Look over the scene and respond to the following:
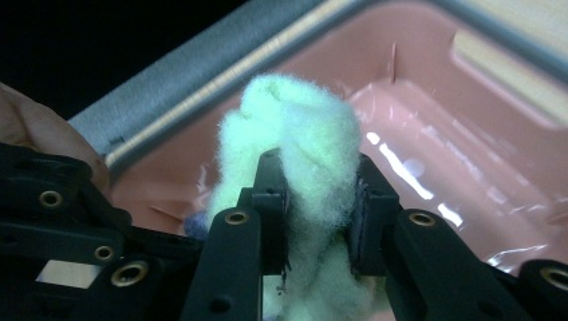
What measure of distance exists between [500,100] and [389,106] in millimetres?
83

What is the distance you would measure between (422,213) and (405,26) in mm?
177

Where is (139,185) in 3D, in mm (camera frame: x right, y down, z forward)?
(-108, 19, 218)

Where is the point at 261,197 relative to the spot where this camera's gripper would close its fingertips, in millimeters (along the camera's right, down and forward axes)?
(-14, 3, -38)

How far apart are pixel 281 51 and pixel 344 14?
50 mm

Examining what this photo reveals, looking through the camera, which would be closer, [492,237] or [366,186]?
[366,186]

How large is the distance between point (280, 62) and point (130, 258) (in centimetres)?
16.9

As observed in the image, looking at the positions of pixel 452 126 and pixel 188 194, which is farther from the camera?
pixel 188 194

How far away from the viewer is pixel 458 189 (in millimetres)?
207

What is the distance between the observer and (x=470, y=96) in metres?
0.199

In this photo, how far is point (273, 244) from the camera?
0.255 ft

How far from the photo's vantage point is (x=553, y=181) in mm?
176

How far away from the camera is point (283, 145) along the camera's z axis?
0.294 ft

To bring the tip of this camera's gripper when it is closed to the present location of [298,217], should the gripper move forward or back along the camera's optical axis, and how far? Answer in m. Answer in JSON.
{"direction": "back", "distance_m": 0.027}

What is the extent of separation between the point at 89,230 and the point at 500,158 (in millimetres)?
243

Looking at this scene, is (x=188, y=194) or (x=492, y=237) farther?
(x=188, y=194)

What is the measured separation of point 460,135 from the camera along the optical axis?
0.725ft

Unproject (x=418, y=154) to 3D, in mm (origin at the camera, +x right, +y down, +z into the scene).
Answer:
(105, -4, 225)

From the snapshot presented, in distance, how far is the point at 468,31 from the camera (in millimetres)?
171

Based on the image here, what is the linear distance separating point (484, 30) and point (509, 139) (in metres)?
0.074

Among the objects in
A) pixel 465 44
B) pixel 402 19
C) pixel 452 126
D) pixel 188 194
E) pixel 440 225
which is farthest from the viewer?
pixel 188 194

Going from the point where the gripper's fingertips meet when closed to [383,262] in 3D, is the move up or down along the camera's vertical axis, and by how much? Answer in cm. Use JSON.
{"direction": "down", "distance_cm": 2.2}

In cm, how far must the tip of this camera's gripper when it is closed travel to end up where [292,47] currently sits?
12.0

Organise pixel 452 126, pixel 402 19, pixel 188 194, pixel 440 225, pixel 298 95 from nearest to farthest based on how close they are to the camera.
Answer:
pixel 440 225
pixel 298 95
pixel 402 19
pixel 452 126
pixel 188 194

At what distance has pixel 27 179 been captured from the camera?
6.6cm

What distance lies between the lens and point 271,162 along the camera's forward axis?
0.091 m

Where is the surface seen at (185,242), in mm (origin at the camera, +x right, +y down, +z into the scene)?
(-32, 27, 95)
